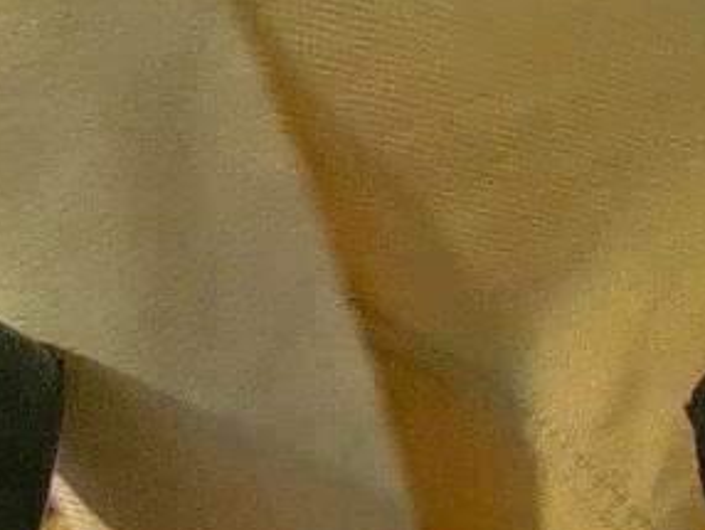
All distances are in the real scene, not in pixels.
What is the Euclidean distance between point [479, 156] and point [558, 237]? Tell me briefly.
The distance from point [479, 156] to point [558, 237] is 1.3 cm.

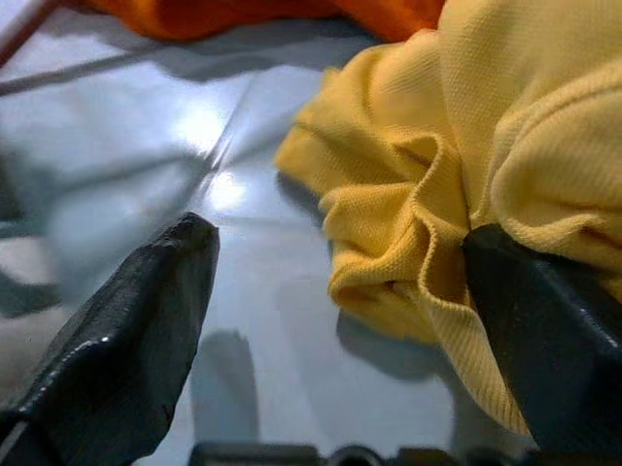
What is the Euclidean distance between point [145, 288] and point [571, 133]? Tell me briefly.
The distance from point [145, 288] to point [571, 133] is 7.6 cm.

